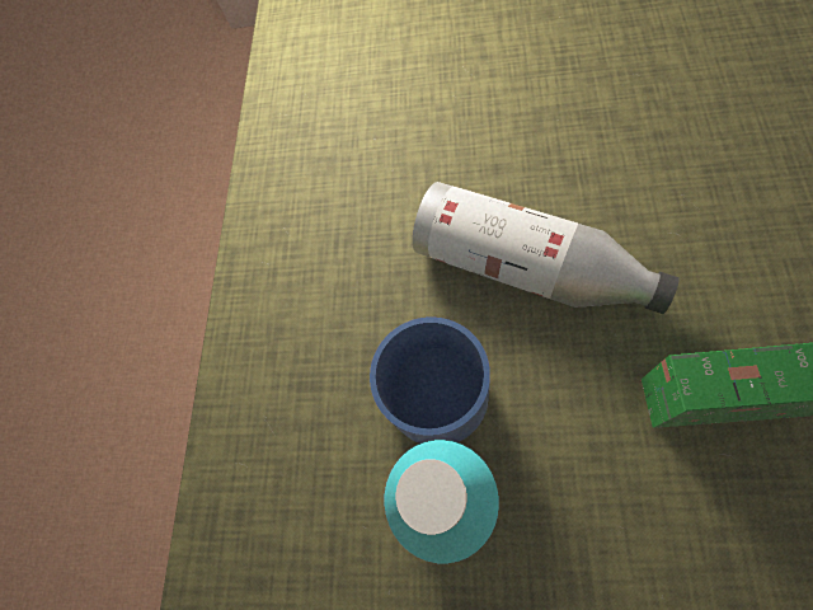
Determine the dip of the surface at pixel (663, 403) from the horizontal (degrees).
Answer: 90°
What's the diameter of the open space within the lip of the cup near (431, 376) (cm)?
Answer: 7.6 centimetres
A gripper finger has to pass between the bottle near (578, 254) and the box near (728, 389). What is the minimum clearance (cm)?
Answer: 4.2 centimetres
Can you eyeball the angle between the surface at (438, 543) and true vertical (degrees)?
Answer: 26°
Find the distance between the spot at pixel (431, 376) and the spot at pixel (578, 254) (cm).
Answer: 14.9 centimetres
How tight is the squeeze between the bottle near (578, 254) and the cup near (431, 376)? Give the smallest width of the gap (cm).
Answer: 6.0 centimetres
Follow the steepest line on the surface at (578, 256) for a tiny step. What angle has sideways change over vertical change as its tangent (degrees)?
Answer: 75°
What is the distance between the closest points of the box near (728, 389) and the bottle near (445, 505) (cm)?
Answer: 12.9 centimetres
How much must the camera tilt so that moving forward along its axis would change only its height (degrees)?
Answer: 24°
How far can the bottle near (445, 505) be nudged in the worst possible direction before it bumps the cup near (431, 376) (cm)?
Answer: 1.2 centimetres
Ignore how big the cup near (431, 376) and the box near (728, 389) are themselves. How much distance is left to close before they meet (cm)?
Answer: 11.7 centimetres
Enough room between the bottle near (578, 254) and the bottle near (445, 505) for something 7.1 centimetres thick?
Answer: yes
